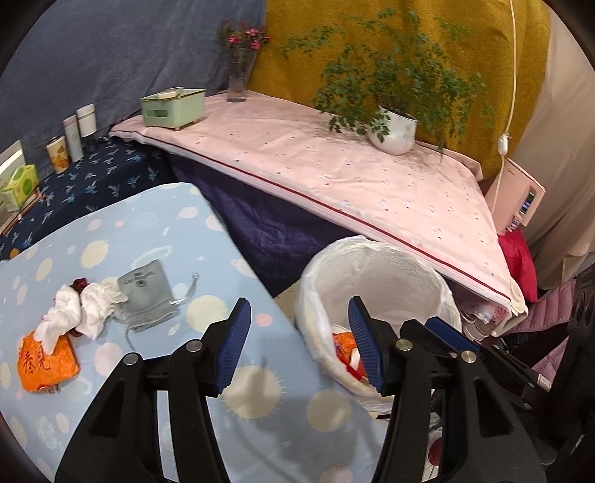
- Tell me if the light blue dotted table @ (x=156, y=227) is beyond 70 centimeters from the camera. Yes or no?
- No
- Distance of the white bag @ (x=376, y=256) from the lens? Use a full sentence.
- The white bag @ (x=376, y=256) has a depth from the camera of 37.3 centimeters.
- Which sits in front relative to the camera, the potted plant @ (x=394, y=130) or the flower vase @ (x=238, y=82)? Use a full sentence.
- In the comparison between the potted plant @ (x=394, y=130) and the flower vase @ (x=238, y=82), the closer to the camera is the potted plant.
